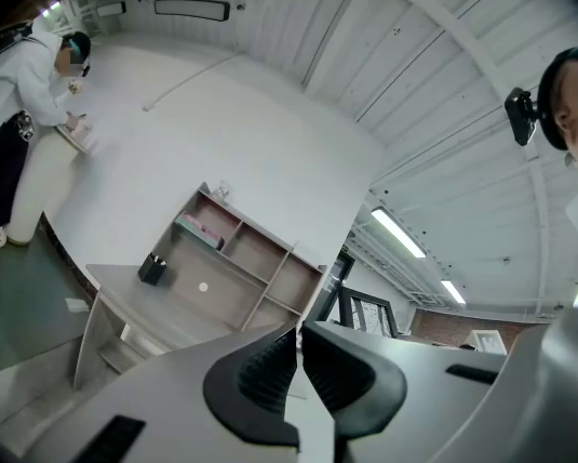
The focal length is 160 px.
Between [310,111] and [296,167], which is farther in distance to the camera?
[310,111]

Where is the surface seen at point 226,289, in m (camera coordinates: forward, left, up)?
(0.876, 0.364, -0.328)

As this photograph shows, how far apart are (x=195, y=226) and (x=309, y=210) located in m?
0.72

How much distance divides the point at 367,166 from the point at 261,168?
1.00 meters

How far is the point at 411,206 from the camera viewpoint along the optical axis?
6.484 ft

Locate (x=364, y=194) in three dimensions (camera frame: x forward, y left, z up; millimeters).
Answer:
(1318, -648, 331)

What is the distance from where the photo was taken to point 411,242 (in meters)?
1.98

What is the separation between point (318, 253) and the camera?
3.517 feet

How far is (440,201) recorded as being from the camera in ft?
5.43

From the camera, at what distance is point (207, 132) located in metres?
1.04

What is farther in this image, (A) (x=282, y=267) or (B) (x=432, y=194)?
(B) (x=432, y=194)

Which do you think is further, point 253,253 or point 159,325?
point 253,253

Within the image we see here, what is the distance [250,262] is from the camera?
0.95m

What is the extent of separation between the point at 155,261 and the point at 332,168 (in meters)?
1.34

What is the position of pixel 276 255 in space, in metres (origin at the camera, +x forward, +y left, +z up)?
(0.994, 0.081, -0.149)

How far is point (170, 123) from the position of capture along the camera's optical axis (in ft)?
3.19

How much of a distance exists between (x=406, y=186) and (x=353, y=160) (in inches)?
42.36

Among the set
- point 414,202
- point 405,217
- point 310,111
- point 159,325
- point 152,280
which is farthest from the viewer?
point 405,217

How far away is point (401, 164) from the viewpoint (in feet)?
5.43

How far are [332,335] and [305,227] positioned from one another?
1014 millimetres

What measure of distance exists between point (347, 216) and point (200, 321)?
1176 mm

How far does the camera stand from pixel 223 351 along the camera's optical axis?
0.06 m

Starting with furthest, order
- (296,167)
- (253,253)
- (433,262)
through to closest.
(433,262), (296,167), (253,253)
